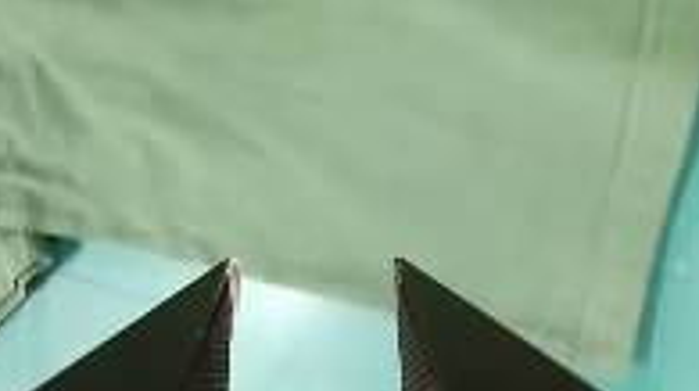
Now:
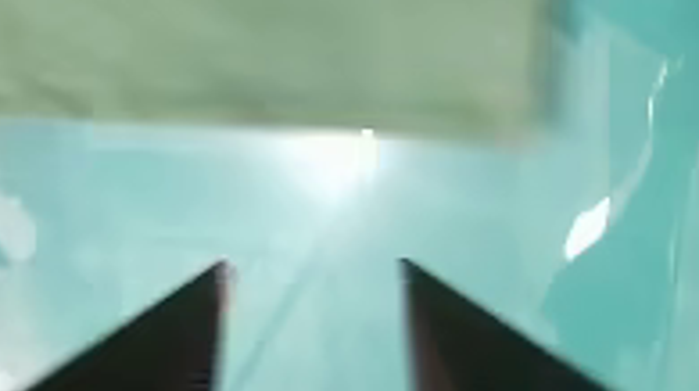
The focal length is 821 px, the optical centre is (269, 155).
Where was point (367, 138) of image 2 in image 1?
hidden
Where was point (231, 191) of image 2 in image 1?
[347, 356]
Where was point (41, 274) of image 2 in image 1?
hidden
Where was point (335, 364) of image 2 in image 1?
out of view
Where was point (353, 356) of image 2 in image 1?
out of view
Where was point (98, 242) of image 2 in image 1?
hidden
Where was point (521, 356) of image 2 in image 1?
on the gripper
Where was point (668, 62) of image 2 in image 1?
out of view
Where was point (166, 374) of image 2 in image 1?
on the gripper
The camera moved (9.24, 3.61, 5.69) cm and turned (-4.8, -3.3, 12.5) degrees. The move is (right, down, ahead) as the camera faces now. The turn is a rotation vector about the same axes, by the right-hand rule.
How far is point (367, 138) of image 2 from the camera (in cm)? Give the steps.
In image 1: hidden, so can't triangulate
Depth: about 30.9 cm
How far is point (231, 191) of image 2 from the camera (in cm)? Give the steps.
In image 1: (347, 356)
Lens distortion: small
With the camera's turn undone = (347, 356) rotated by (4.8, 3.3, -12.5) degrees = (427, 260)
Shift in x = 427 - 231 = 196 px
Pixels from centre = 427 - 269 = 158 px
Depth = (focal length * move right - pixels from centre * move ahead) / shift = (821 * 9.24 - 158 * 5.69) / 196 = (7586.04 - 899.02) / 196 = 6687.02 / 196 = 34.1 cm
